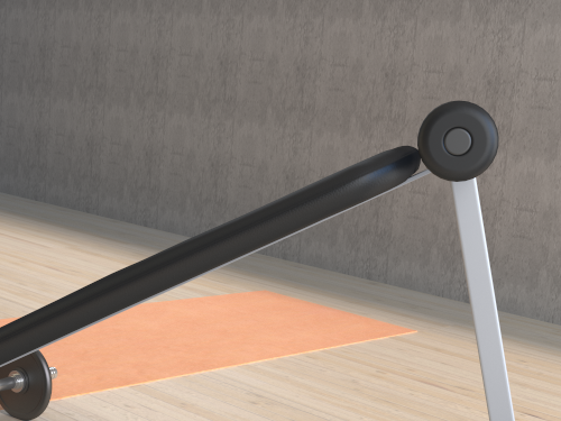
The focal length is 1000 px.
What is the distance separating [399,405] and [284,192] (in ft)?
7.48

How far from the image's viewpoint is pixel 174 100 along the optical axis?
204 inches

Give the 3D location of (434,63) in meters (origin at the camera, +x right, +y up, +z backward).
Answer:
(0.63, 0.60, -4.15)

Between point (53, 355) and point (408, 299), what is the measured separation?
177 centimetres

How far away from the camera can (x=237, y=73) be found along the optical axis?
4.89 meters

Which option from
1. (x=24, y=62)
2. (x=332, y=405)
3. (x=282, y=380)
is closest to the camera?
(x=332, y=405)

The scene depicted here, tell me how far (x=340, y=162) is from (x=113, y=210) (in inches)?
63.2

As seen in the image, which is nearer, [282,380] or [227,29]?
[282,380]

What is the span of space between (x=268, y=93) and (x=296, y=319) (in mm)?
1639

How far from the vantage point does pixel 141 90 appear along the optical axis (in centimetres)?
535

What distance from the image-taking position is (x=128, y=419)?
2.20m

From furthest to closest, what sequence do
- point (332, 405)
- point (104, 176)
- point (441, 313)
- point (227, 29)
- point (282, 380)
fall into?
point (104, 176)
point (227, 29)
point (441, 313)
point (282, 380)
point (332, 405)

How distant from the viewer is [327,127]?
453cm

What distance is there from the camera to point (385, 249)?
432 centimetres

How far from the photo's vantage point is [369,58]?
4365 millimetres

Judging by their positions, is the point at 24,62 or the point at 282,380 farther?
the point at 24,62

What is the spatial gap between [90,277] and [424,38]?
5.52 feet

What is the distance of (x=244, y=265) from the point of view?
443cm

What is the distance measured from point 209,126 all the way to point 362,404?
2753 mm

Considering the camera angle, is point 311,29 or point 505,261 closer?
point 505,261

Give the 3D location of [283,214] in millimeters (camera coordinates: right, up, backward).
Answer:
(3, -5, -1100)

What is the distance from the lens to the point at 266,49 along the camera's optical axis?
4.76 metres

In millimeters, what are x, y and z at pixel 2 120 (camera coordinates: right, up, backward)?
(-1715, 551, -6217)
